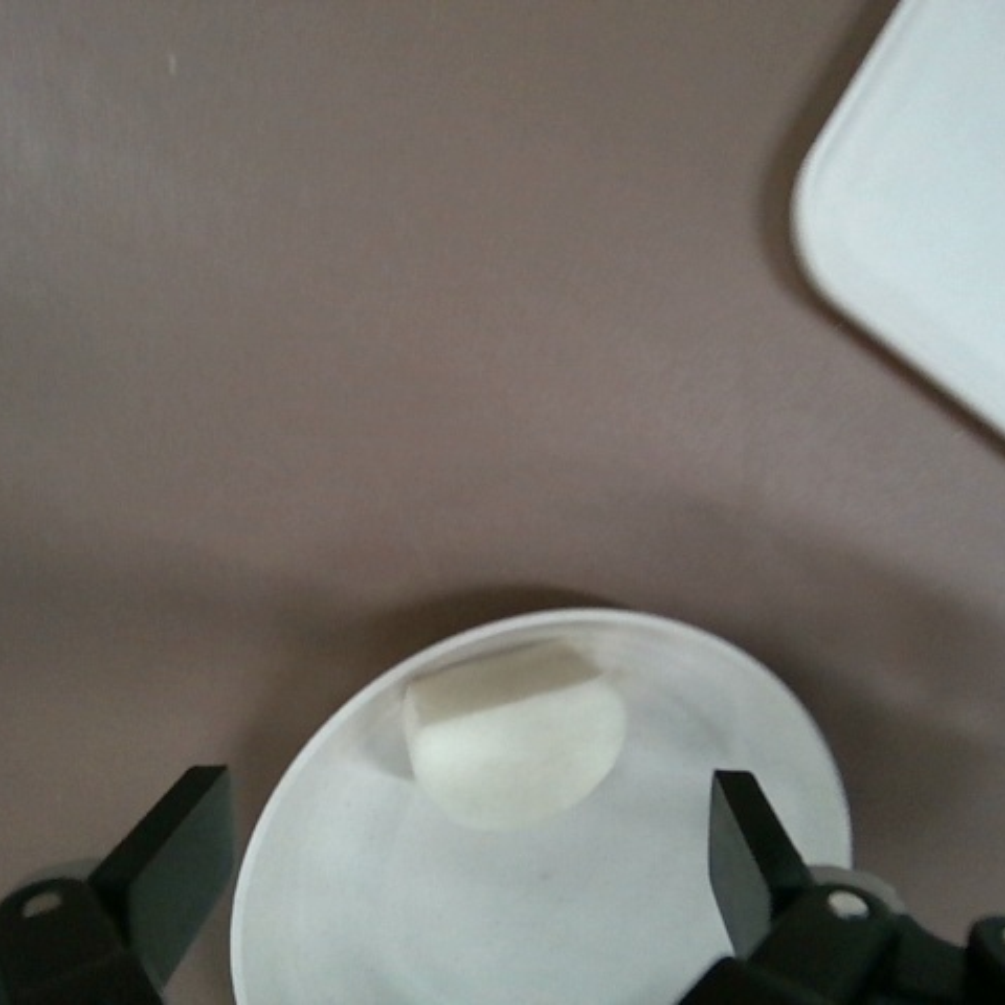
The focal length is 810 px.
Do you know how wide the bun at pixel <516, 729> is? 7.1 cm
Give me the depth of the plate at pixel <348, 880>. 25.6 cm
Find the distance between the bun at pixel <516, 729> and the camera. 25.7 cm
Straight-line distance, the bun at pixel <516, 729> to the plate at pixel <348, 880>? 7.2 cm
